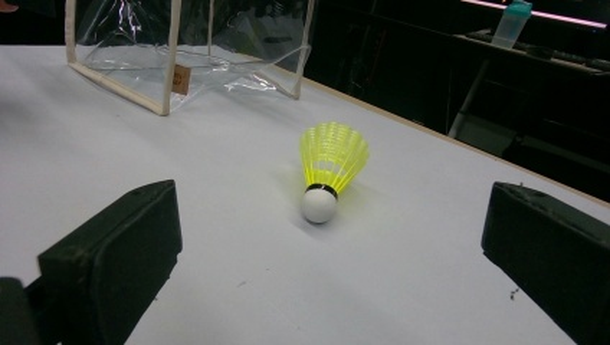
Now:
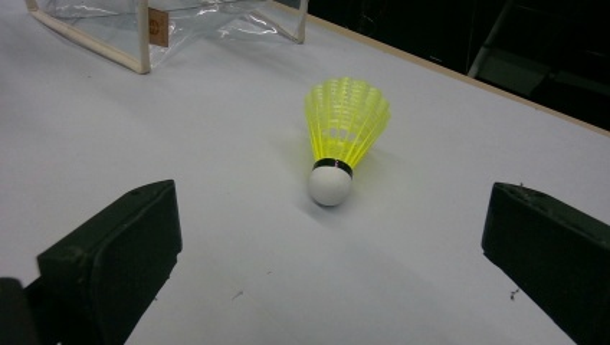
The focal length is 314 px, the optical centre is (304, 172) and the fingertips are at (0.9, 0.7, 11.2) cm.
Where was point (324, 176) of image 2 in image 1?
[314, 197]
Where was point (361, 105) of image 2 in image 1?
[345, 143]
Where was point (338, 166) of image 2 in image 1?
[326, 189]
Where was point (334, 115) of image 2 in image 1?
[323, 150]
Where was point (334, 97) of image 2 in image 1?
[324, 136]
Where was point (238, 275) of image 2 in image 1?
[238, 277]
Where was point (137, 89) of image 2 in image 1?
[157, 127]
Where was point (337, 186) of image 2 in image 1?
[325, 204]
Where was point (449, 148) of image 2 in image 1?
[423, 187]
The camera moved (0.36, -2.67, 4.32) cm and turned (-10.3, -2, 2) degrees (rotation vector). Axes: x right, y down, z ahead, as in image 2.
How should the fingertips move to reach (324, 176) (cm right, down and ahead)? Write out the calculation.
Match in image 1: (314, 197)
Lens distortion: small
With the camera's turn undone = (314, 197) rotated by (10.3, 2, -2) degrees = (325, 140)
Parallax in y = 140 - 176 = -36 px
Pixels from centre = 140 - 172 = -32 px
Depth = (focal length * move down - pixels from centre * move ahead) / parallax = (314 * (-2.67) - (-32) * 4.32) / (-36) = (-838.38 - (-138.24)) / (-36) = -700.14 / (-36) = 19.4 cm
Right of the camera = (x - centre x) * depth / focal length = (324 - 304) * 19.4 / 314 = 1.2 cm
Down from the camera = (y - centre y) * depth / focal length = (176 - 172) * 19.4 / 314 = 0.2 cm
From the fingertips = (right, down, depth) - fingertips = (1.2, 0.2, 19.4) - (0.9, 0.7, 11.2) = (0.3, -0.5, 8.2) cm
If I closed now, would that point be between the fingertips? no
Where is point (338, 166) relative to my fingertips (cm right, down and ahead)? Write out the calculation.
Match in image 1: (326, 189)
Lens distortion: small
With the camera's turn undone = (326, 189) rotated by (10.3, 2, -2) degrees = (337, 131)
Parallax in y = 131 - 166 = -35 px
Pixels from centre = 131 - 172 = -41 px
Depth = (focal length * move down - pixels from centre * move ahead) / parallax = (314 * (-2.67) - (-41) * 4.32) / (-35) = (-838.38 - (-177.12)) / (-35) = -661.26 / (-35) = 18.9 cm
Right of the camera = (x - centre x) * depth / focal length = (338 - 304) * 18.9 / 314 = 2.0 cm
Down from the camera = (y - centre y) * depth / focal length = (166 - 172) * 18.9 / 314 = -0.4 cm
From the fingertips = (right, down, depth) - fingertips = (2.0, -0.4, 18.9) - (0.9, 0.7, 11.2) = (1.1, -1.1, 7.7) cm
If I closed now, would that point be between the fingertips? no
